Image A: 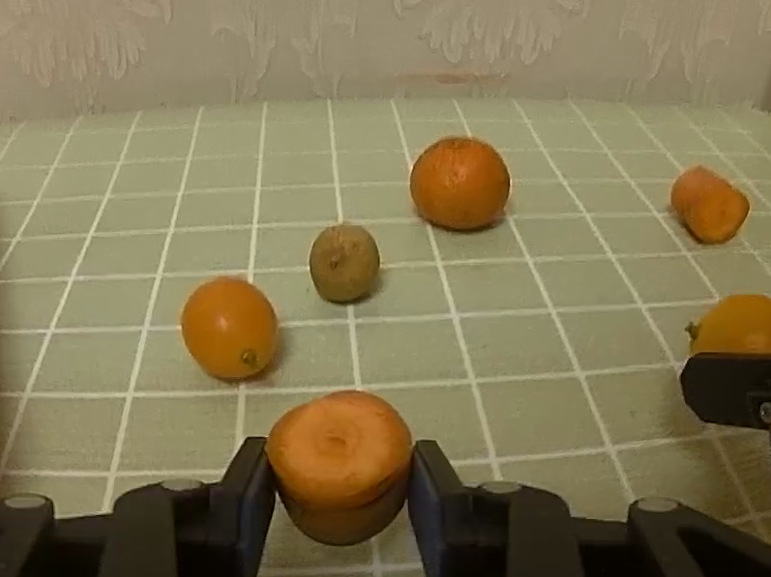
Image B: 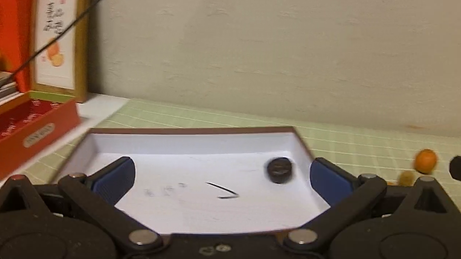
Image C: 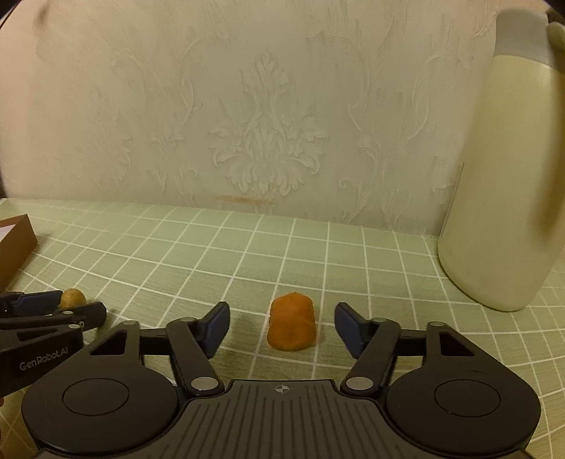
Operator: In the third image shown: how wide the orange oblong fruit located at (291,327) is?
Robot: That'd be about 3.0 centimetres.
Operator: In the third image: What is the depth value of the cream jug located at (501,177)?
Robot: Looks like 14.5 centimetres.
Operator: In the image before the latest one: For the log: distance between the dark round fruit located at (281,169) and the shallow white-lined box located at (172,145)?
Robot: The distance is about 17.0 centimetres.
